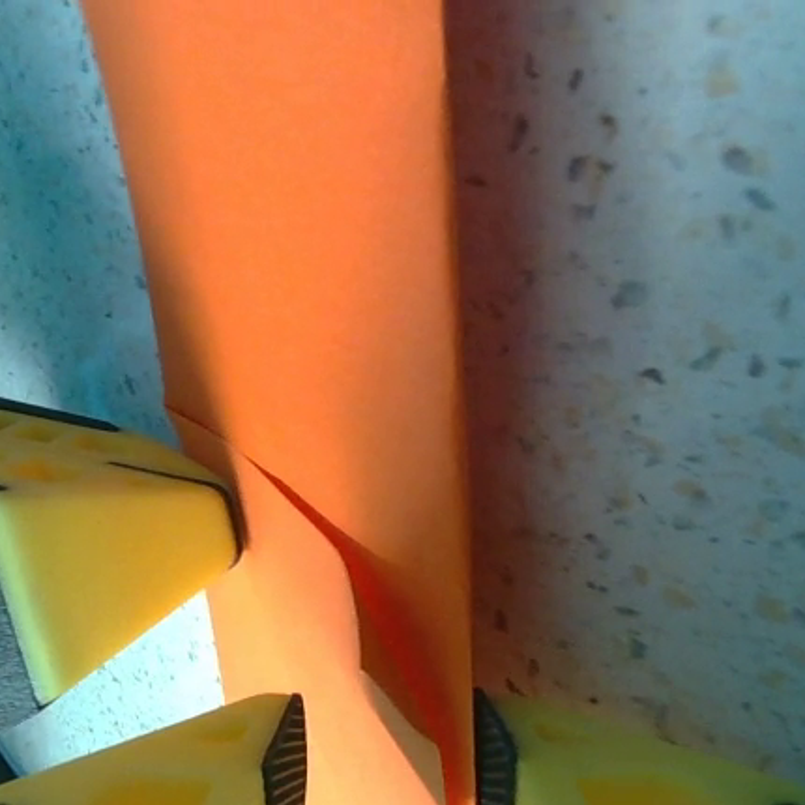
Question: Could you tell me how far to the left or right the thin bright orange paper sheet @ (285, 126) is from the fingers? Tell me briefly.
Answer: It's 0.5 inches to the left.

Question: Looking through the wrist camera, do I go up or down to face the thin bright orange paper sheet @ (285, 126) head-on? Tell me briefly.
Answer: The answer is up.

Question: What depth would a depth sensor at the camera report for the thin bright orange paper sheet @ (285, 126)? Tell me briefly.
Answer: The camera is 3.7 inches from the thin bright orange paper sheet @ (285, 126).

